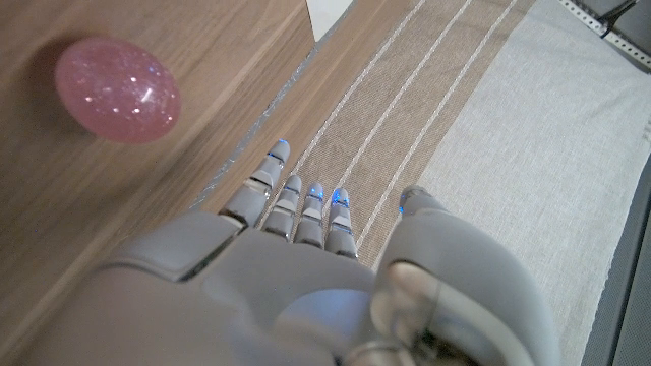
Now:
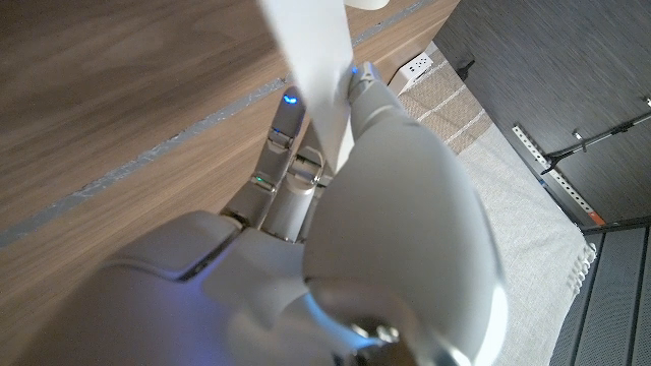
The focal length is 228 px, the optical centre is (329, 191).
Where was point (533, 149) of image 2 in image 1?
[584, 16]
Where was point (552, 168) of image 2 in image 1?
[610, 30]
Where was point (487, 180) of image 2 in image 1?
[544, 54]
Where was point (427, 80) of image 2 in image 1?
out of view
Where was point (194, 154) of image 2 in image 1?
[312, 74]
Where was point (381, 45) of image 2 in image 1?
out of view
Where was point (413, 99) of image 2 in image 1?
out of view
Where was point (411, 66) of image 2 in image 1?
out of view
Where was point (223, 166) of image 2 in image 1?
[319, 90]
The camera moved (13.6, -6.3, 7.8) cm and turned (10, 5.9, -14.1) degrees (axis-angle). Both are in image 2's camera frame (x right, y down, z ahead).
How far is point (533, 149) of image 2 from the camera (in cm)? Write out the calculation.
In image 1: (584, 16)
Lens distortion: small, but non-square pixels can throw off triangulation
Depth by eye: about 171.0 cm
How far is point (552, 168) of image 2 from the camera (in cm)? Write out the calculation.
In image 1: (610, 30)
Lens distortion: small, but non-square pixels can throw off triangulation
Depth by eye: about 168.6 cm
